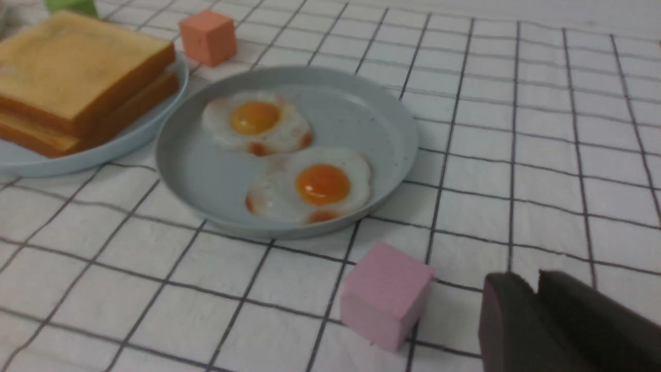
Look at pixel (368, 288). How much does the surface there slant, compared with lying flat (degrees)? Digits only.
4
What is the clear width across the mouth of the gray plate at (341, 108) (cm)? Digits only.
17.8
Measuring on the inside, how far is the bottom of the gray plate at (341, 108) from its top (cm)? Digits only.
1.4
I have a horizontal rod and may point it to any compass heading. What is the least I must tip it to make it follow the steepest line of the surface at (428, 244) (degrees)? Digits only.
0
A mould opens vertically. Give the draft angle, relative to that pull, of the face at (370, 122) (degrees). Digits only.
89
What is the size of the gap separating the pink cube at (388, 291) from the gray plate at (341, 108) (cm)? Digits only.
4.1
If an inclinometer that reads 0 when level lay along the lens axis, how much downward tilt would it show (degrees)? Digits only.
44
